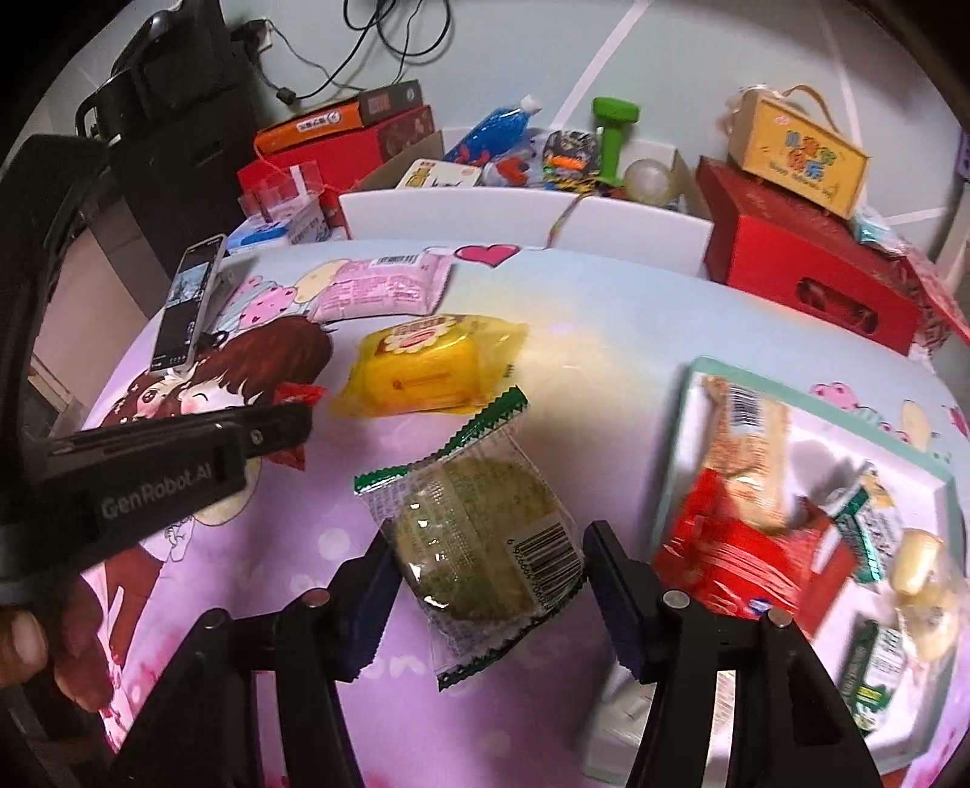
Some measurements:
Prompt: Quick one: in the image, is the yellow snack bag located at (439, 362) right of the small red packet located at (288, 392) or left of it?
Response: right

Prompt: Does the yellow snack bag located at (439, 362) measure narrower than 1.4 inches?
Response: no

